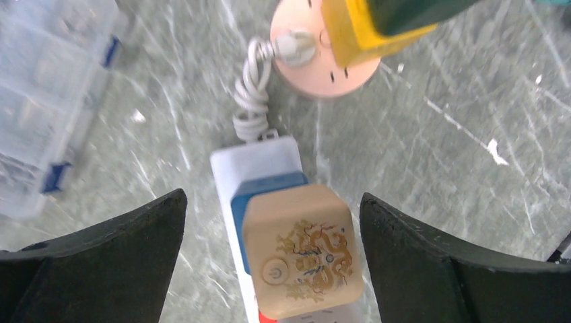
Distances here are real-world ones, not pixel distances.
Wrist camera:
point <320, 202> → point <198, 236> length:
18.9 centimetres
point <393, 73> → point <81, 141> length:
31.1 centimetres
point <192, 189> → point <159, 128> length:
6.7 centimetres
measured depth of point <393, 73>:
28.4 centimetres
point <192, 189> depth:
28.8 centimetres
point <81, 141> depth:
27.9 centimetres
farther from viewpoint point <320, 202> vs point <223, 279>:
point <223, 279>
